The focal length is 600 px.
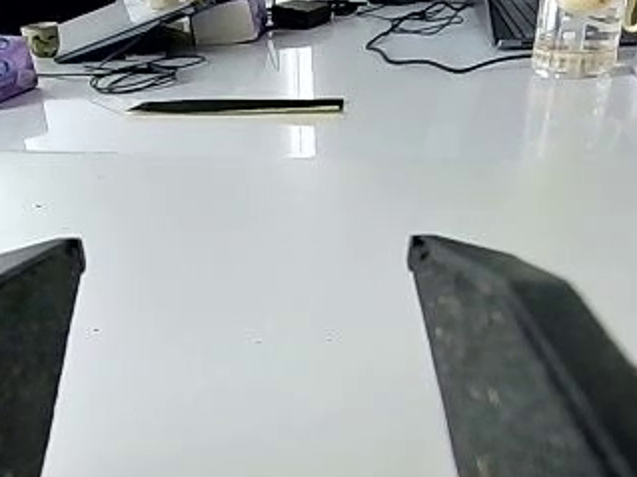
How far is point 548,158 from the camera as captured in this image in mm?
453

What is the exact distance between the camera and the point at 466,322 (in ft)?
0.27

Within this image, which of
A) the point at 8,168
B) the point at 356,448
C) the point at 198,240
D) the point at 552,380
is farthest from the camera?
the point at 8,168

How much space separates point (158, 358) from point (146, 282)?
0.218 ft

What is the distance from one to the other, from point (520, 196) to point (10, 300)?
0.37m

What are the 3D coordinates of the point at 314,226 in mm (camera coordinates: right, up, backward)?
(-3, 8, -376)

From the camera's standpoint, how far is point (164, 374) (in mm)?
263

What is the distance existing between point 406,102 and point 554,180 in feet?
0.66

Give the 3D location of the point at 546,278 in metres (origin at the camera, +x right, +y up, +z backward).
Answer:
(0.027, -0.005, -0.077)

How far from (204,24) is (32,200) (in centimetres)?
50.8

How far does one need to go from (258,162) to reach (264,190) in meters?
0.05

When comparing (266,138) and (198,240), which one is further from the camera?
(266,138)

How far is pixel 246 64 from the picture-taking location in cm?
75.5

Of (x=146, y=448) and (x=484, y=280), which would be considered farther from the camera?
(x=146, y=448)

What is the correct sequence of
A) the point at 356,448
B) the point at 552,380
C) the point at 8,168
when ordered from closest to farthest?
the point at 552,380 → the point at 356,448 → the point at 8,168

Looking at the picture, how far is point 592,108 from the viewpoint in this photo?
546mm

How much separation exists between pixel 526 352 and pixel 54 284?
67mm

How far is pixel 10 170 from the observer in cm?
47.7

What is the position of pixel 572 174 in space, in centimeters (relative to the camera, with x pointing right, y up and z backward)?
(16.9, 4.4, -42.6)

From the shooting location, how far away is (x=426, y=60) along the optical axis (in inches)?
27.27

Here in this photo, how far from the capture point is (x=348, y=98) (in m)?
0.61

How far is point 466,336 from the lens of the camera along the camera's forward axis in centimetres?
8.4

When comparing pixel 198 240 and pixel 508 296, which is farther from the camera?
pixel 198 240
